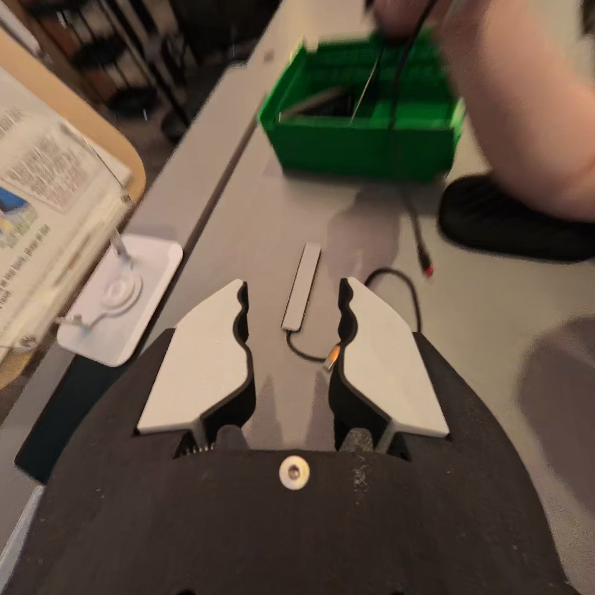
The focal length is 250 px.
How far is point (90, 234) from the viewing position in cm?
29.8

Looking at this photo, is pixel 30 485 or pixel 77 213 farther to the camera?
pixel 30 485

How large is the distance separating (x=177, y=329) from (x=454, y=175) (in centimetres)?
46.7

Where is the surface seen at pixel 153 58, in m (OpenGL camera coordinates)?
(-0.585, 0.970, -1.013)

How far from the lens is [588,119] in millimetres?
227

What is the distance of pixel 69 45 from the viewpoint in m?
1.935

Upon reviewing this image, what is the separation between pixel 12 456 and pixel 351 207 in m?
0.632

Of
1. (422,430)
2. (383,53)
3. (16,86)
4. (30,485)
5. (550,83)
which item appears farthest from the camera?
(383,53)

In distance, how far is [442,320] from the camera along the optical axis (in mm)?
313

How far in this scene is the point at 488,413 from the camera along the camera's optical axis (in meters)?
0.065

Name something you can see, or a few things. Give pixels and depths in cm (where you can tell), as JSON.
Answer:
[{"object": "green bin", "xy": [360, 129], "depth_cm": 33.8}, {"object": "orange-tipped plug", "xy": [332, 356]}, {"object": "clear stand", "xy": [119, 247]}, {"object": "slim grey USB hub", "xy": [302, 286], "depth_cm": 36.7}]

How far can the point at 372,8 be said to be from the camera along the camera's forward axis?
0.185 metres

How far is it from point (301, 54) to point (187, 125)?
5.508 feet

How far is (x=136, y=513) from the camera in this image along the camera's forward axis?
0.143 feet

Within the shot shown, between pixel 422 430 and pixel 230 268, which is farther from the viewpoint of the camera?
pixel 230 268

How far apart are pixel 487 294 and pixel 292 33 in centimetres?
91.5

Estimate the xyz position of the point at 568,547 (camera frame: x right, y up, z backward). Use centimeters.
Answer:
(24.0, -22.1, -22.1)

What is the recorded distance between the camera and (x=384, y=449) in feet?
0.215
